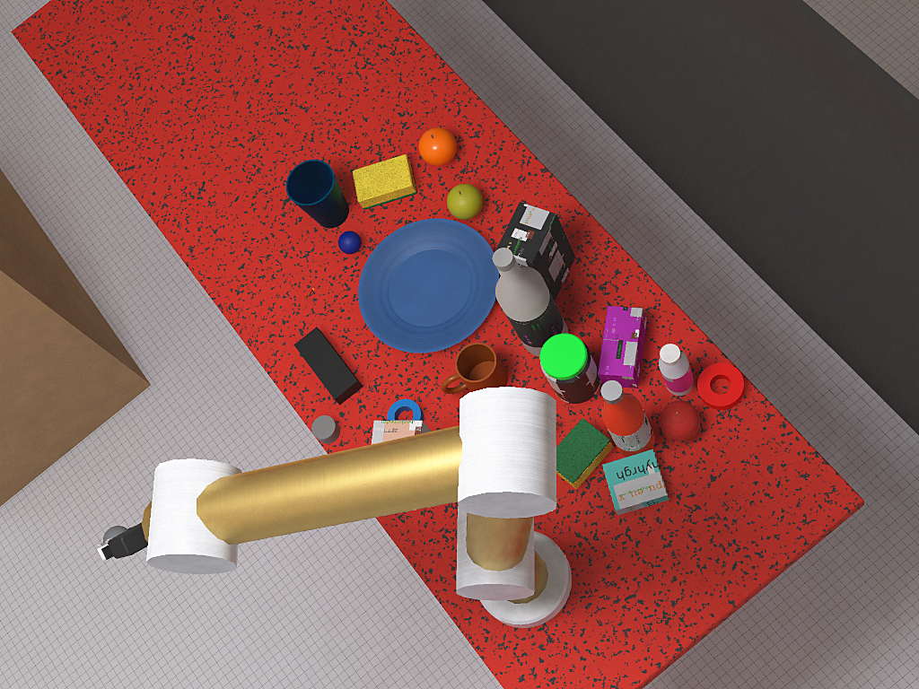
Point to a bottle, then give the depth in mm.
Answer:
(625, 420), 2106 mm

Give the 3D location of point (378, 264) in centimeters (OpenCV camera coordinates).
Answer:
(-13.7, -13.5, 247.3)

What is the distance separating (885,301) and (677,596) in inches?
26.37

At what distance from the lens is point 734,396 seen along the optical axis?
7.296ft

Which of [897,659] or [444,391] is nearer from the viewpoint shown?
[444,391]

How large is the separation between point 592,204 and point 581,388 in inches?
42.25

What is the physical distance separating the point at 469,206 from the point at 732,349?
0.853 meters

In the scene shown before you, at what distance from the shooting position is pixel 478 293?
2.407 m

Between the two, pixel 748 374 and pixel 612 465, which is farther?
pixel 748 374

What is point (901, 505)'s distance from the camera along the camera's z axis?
9.303 ft

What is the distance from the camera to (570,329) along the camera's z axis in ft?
7.721

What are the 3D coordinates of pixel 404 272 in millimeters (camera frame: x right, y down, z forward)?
(-93, -121, 2464)

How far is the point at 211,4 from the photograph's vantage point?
2.787 m

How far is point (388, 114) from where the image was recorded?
259.3 centimetres

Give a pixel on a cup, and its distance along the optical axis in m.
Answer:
(314, 189), 2.524 m

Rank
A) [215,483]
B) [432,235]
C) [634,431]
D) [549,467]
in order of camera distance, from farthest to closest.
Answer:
[432,235]
[634,431]
[215,483]
[549,467]

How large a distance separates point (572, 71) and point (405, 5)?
21.79 inches

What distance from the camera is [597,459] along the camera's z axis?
224.0 centimetres

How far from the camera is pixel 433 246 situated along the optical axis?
8.090 feet
